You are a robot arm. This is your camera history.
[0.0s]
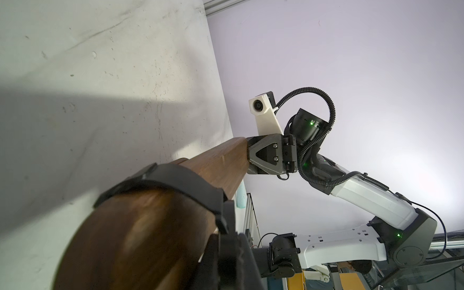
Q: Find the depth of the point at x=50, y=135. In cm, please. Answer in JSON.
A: {"answer_cm": 10.9}
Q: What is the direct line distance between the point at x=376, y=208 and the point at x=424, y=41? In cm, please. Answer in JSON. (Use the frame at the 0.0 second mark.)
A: {"answer_cm": 58.9}
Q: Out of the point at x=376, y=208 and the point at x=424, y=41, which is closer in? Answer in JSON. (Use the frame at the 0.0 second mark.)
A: {"answer": "point at x=376, y=208"}
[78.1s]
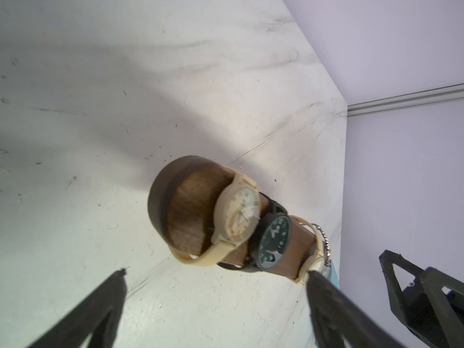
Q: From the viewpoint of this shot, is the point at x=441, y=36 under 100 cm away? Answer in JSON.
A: {"answer": true}
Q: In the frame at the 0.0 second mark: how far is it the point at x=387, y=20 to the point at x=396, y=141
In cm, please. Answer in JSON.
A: {"answer_cm": 40.4}
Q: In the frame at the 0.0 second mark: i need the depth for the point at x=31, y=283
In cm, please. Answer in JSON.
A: {"answer_cm": 9.0}
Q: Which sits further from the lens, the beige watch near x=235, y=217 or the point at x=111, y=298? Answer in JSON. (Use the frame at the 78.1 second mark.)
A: {"answer": "beige watch near x=235, y=217"}
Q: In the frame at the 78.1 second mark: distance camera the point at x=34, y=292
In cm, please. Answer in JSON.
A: {"answer_cm": 11.0}
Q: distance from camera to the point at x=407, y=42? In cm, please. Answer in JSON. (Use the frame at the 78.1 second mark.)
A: {"answer_cm": 43.9}
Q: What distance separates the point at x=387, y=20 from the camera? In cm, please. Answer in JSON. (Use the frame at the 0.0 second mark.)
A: {"answer_cm": 60.5}
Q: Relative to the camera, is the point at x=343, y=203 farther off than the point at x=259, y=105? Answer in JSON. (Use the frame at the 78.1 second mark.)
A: {"answer": true}
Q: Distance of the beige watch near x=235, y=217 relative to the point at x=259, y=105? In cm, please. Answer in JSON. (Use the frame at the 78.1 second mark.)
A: {"answer_cm": 21.8}
